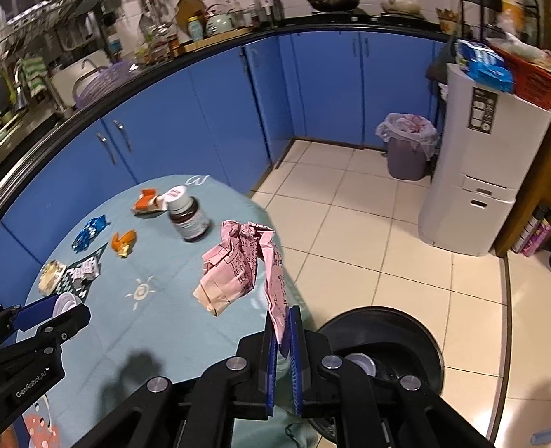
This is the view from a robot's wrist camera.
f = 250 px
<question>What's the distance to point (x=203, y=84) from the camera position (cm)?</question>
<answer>82.7 centimetres</answer>
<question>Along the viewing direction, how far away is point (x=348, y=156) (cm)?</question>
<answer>144.3 centimetres</answer>
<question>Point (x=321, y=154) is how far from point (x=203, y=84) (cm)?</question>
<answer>87.6 centimetres</answer>
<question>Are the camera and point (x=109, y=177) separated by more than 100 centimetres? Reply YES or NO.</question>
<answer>NO</answer>
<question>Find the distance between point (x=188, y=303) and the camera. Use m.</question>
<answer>0.261 metres</answer>
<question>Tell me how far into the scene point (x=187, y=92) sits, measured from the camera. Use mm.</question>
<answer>772 millimetres</answer>
